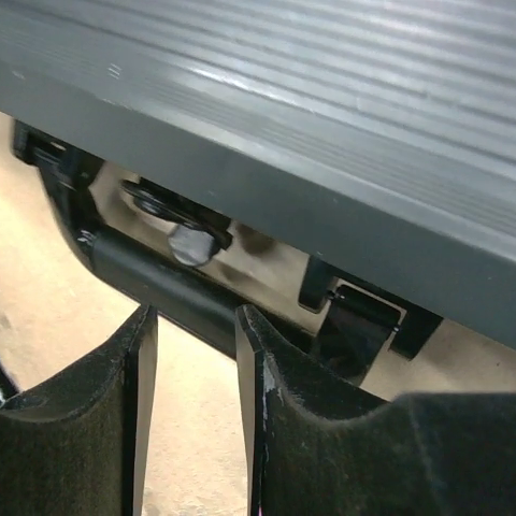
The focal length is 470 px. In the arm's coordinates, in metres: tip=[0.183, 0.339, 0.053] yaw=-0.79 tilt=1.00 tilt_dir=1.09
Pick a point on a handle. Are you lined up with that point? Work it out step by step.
Handle: pixel (167, 285)
Where the gripper would land if it went straight down: (218, 310)
Error right in the picture ≈ -0.020 m
Error up in the picture ≈ 0.008 m
Picture right, in the arm's axes = (cos(yaw), sin(yaw)) = (cos(-0.79), sin(-0.79)) = (0.704, -0.710)
Picture up, in the arm's axes = (-sin(yaw), cos(yaw)) = (0.710, 0.704)
Move = error right × picture right + error up × picture up = -0.020 × (0.704, -0.710) + 0.008 × (0.710, 0.704) = (-0.008, 0.020) m
New position = tip + move = (0.183, 0.339) + (-0.008, 0.020) = (0.175, 0.359) m
Length of the move = √((-0.008)² + 0.020²) = 0.022 m
Lined up (within 0.02 m)? 0.022 ≥ 0.02, so no
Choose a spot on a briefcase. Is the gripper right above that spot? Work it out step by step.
Briefcase: pixel (382, 129)
Where the gripper would land if it went straight down: (218, 310)
Error right in the picture ≈ 0.058 m
Error up in the picture ≈ 0.045 m
Picture right, in the arm's axes = (cos(yaw), sin(yaw)) = (cos(-0.79), sin(-0.79)) = (0.704, -0.710)
Picture up, in the arm's axes = (-sin(yaw), cos(yaw)) = (0.710, 0.704)
Move = error right × picture right + error up × picture up = 0.058 × (0.704, -0.710) + 0.045 × (0.710, 0.704) = (0.073, -0.010) m
New position = tip + move = (0.183, 0.339) + (0.073, -0.010) = (0.256, 0.329) m
Length of the move = √(0.073² + (-0.010)²) = 0.074 m
Lined up (within 0.02 m)? 0.074 ≥ 0.02, so no
